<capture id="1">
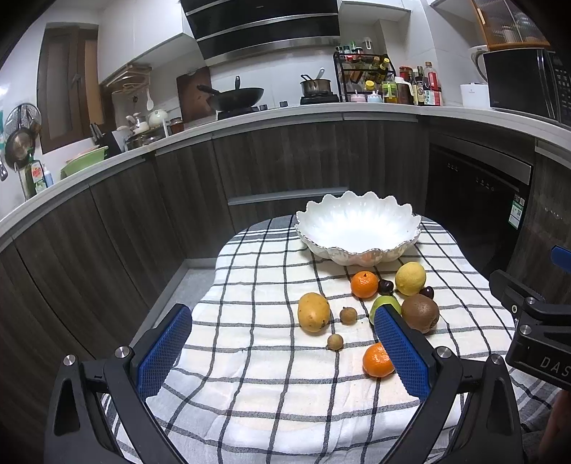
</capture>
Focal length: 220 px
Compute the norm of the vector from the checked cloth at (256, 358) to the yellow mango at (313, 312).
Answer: 4.2 inches.
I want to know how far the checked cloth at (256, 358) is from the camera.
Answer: 10.7 inches.
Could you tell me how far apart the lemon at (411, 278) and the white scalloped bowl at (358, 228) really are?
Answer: 10.1 inches.
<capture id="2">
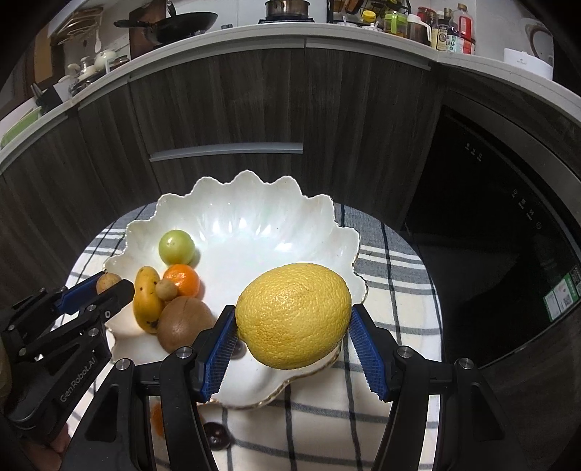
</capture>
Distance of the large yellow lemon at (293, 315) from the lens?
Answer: 3.7 inches.
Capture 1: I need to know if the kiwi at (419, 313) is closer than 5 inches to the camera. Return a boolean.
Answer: False
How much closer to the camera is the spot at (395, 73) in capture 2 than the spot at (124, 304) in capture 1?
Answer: 12.4 inches.
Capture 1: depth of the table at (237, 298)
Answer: 15.4 inches.
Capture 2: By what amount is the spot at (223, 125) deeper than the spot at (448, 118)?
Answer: 7.3 inches.
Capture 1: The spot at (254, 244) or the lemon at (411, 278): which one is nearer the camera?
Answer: The lemon at (411, 278).
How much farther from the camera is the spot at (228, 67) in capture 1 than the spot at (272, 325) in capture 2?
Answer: 43.1 inches.
